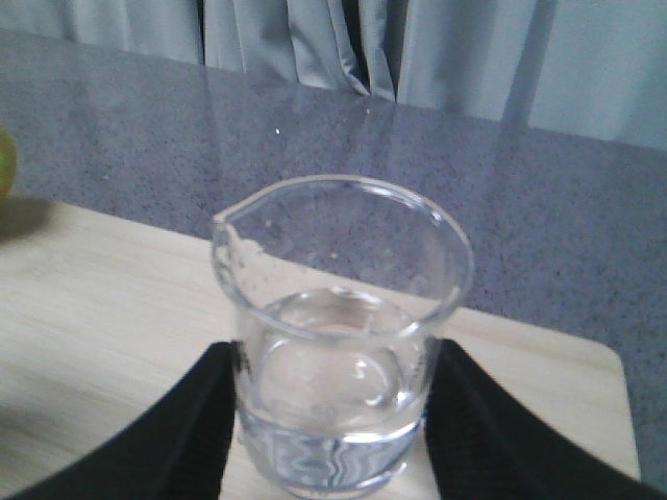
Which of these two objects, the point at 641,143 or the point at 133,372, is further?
the point at 641,143

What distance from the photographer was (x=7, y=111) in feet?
1.415

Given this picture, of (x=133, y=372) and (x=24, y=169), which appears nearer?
(x=133, y=372)

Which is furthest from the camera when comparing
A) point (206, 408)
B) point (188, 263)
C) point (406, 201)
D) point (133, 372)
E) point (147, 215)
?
point (147, 215)

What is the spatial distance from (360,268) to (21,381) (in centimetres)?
12.9

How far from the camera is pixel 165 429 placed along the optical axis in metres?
0.078

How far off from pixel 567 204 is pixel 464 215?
7.8 centimetres

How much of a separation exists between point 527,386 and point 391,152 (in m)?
0.258

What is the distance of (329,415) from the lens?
0.338 ft

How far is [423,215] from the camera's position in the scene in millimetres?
122

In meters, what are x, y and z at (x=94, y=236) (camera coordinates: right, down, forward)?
(-0.117, -0.001, 0.248)

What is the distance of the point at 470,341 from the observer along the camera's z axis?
20.3cm

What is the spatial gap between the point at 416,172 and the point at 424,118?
126 millimetres

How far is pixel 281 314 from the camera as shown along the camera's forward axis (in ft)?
0.390

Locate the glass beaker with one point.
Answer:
(339,333)

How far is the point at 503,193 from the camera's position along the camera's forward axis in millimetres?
360

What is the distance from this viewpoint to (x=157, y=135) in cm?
40.9

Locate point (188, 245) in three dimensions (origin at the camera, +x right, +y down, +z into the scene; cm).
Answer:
(-7.2, 0.3, 24.7)
